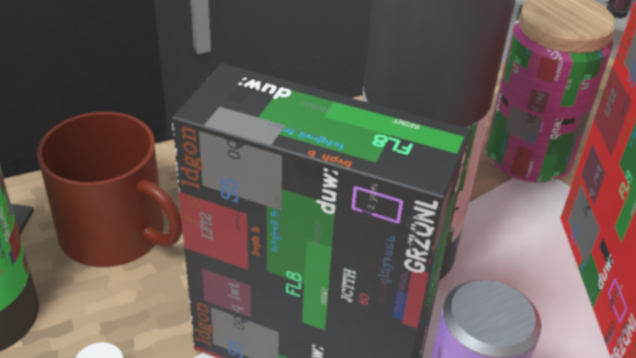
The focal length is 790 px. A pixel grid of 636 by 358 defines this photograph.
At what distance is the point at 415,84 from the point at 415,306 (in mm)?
140

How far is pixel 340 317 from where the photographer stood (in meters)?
0.48

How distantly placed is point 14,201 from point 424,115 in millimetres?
372

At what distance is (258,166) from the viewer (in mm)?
425

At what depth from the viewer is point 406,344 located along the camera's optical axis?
0.47 meters

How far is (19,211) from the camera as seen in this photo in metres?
0.66

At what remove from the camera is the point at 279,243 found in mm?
458

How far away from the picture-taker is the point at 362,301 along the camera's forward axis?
0.46 metres

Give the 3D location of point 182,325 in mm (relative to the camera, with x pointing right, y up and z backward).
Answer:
(-100, -108, -583)

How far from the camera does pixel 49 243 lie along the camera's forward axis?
2.091 feet

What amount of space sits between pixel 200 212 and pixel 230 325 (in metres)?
0.10

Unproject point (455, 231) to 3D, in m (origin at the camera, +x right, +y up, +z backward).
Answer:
(0.103, -0.039, -0.597)

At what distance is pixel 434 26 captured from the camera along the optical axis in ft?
1.53

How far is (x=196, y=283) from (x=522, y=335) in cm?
20.8

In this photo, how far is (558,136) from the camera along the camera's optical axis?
2.224 feet

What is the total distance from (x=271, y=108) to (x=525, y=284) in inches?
11.63

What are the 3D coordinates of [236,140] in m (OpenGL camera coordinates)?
(-0.043, 0.021, -0.419)
